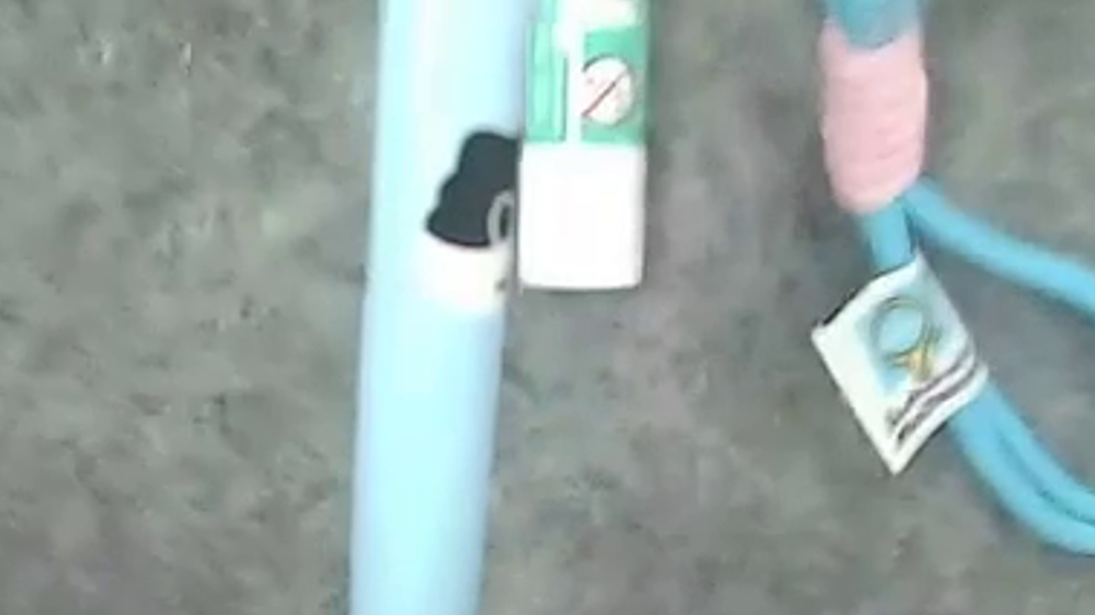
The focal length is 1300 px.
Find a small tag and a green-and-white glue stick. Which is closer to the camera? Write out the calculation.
Small tag: pixel (902, 356), depth ≈ 22.7 cm
Green-and-white glue stick: pixel (593, 36), depth ≈ 20.0 cm
Comparison: 20.0 < 22.7
Closer to the camera: green-and-white glue stick
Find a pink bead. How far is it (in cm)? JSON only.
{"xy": [868, 108], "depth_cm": 20.5}
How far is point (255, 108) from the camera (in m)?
0.205
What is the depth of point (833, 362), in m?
0.227
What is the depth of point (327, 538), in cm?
22.1
